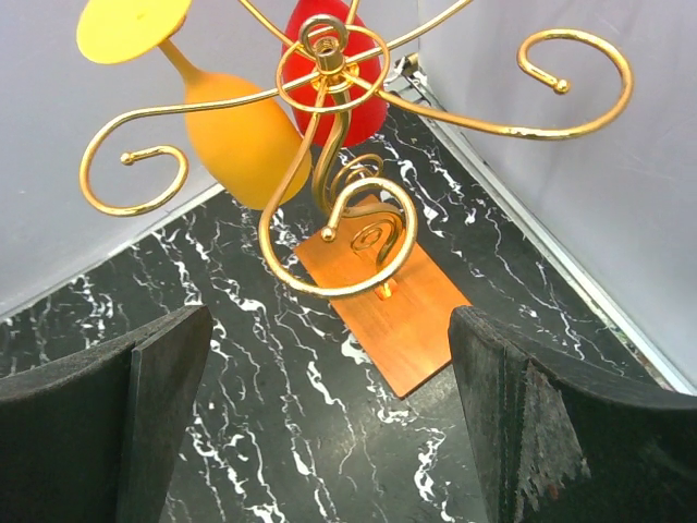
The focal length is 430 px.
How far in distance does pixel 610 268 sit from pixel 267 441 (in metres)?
0.400

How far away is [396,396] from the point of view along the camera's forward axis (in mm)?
449

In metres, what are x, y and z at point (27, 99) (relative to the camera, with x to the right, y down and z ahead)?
(-0.319, -0.164, 0.420)

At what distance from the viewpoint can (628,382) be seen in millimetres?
80

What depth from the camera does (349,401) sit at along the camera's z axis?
1.497 feet

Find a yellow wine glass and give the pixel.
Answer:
(242, 144)

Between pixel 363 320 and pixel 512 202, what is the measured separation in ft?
0.752

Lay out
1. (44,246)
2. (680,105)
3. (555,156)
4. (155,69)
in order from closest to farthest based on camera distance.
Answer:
(680,105) → (555,156) → (155,69) → (44,246)

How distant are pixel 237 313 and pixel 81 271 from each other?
246 mm

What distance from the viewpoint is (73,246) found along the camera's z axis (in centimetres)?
56.9

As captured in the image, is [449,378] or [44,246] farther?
[44,246]

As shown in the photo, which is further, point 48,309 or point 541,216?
point 48,309

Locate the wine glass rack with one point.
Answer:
(327,68)

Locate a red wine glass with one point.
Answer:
[368,118]

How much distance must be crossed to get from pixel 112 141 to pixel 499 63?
0.441m

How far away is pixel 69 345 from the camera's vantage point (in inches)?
21.30

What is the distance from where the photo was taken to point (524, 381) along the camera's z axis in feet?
0.299

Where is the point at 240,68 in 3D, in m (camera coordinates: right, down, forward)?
(-0.131, -0.236, 0.510)

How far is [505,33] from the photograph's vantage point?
411mm

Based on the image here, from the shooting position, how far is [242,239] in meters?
0.557
